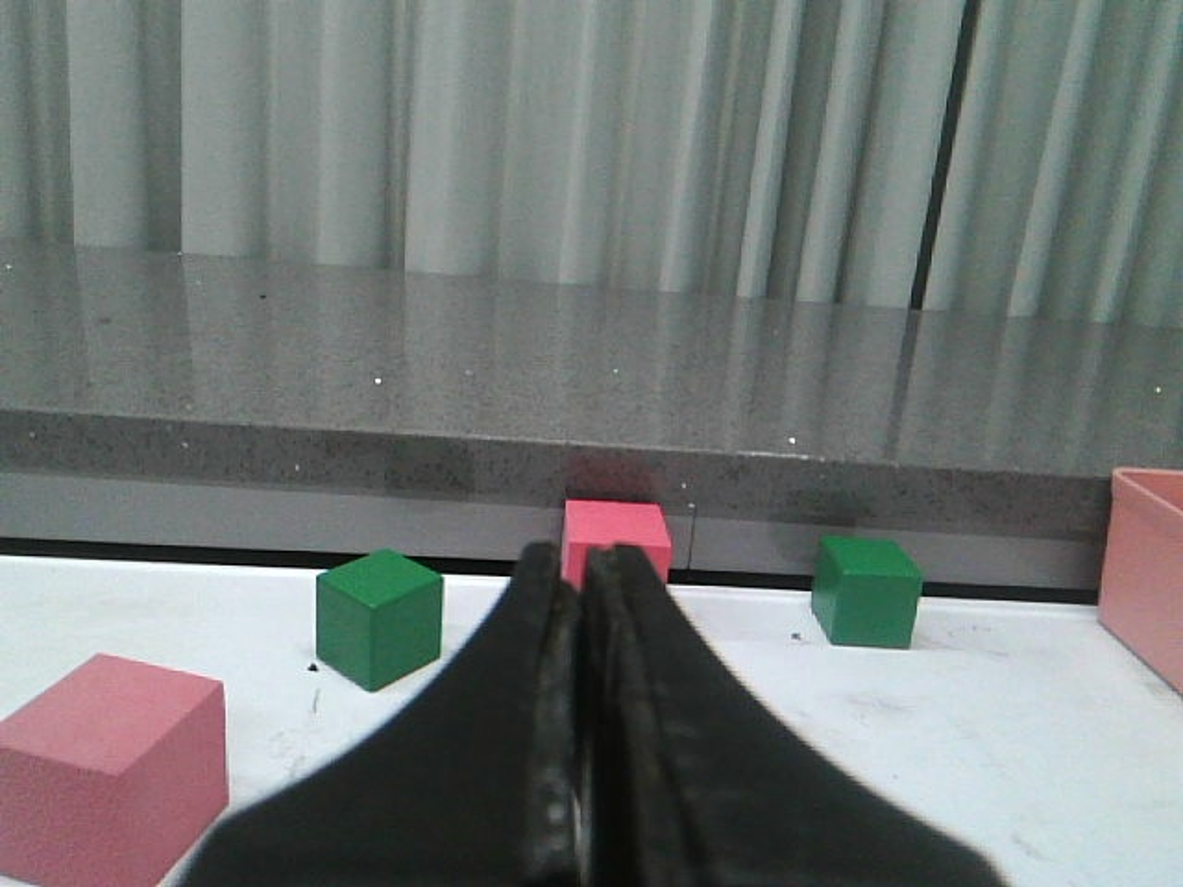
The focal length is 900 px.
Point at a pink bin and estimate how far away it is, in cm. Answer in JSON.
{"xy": [1143, 549], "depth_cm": 54.6}
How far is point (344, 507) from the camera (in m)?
0.580
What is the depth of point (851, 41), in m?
1.118
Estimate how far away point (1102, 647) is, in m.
0.564
